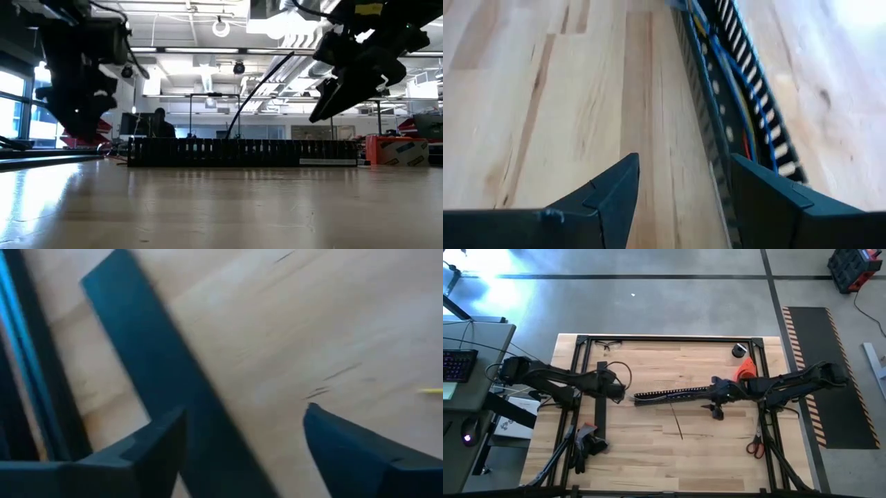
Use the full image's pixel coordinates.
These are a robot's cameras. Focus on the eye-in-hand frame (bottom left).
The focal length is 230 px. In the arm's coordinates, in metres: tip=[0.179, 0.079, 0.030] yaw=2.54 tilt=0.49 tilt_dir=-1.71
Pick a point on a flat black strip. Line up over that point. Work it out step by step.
Flat black strip: pixel (159, 380)
Going straight down, the gripper lands at: (253, 408)
Offset right in the picture ≈ -0.069 m
Offset up in the picture ≈ 0.021 m
Picture right, in the arm's axes = (cos(yaw), sin(yaw)) = (cos(2.54), sin(2.54)) = (-0.824, 0.566)
Picture up, in the arm's axes = (-sin(yaw), cos(yaw)) = (-0.566, -0.824)
Move = offset right * picture right + offset up * picture up = -0.069 * (-0.824, 0.566) + 0.021 * (-0.566, -0.824) = (0.045, -0.056) m
Goal = tip + move = (0.179, 0.079) + (0.045, -0.056) = (0.224, 0.023) m
Length of the move = sqrt(0.045^2 + (-0.056)^2) = 0.072 m
Lined up already (within 0.02 m)? 0.072 >= 0.02, so no
